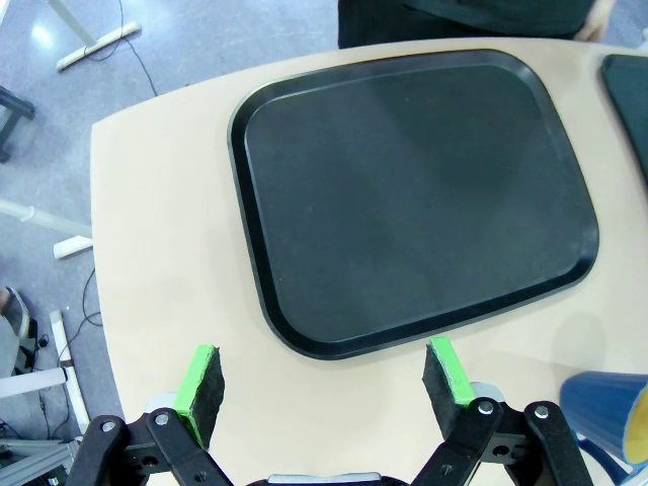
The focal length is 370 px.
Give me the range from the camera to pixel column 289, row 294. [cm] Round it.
Roughly 32 centimeters from the viewpoint.
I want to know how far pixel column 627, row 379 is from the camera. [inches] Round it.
I'd estimate 9 inches.
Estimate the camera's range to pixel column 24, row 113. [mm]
Estimated at 1331 millimeters.
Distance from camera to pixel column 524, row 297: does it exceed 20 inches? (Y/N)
N
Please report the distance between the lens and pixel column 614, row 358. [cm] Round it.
Maybe 30 centimeters.
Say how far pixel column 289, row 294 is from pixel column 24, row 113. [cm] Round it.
Close to 195 centimeters.
